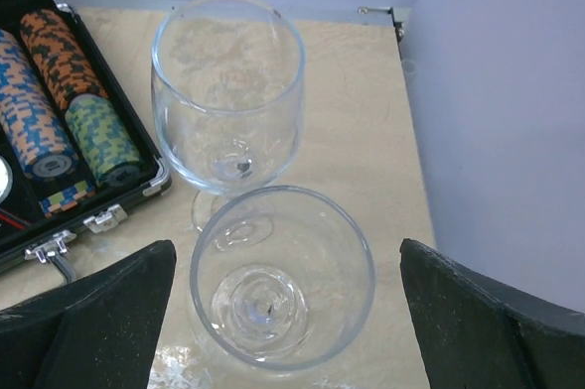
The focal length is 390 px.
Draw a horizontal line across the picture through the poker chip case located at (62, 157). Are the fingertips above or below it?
below

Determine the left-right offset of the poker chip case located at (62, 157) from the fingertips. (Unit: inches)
left by 7.0 inches

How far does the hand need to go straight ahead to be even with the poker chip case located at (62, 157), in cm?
13.9 centimetres

